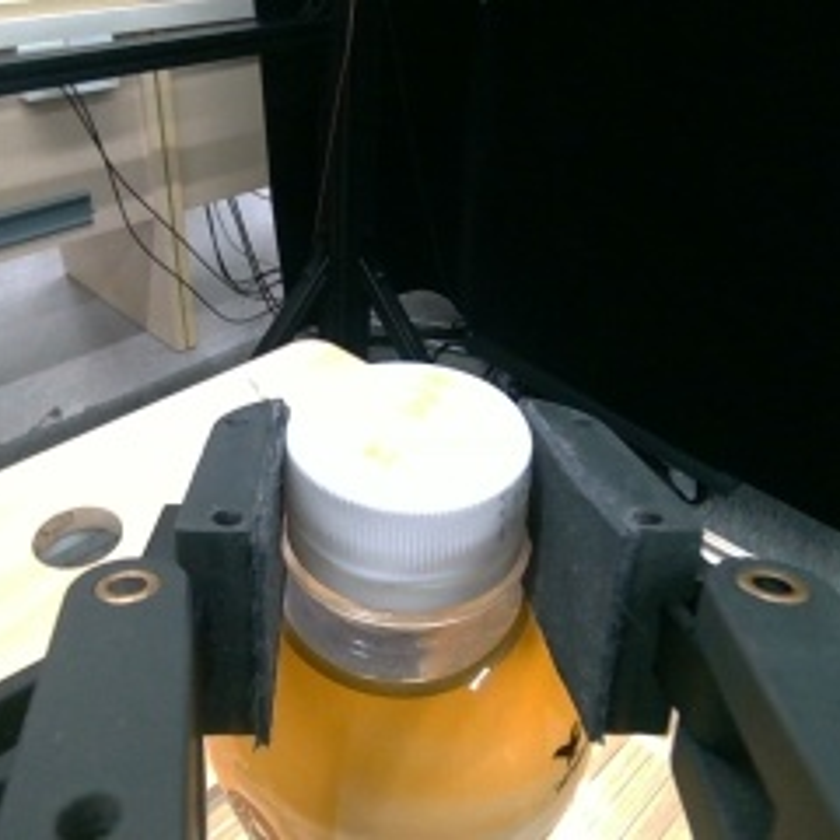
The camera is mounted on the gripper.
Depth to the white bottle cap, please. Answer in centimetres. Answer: about 8.2 cm
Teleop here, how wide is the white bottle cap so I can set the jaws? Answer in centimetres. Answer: about 2.5 cm
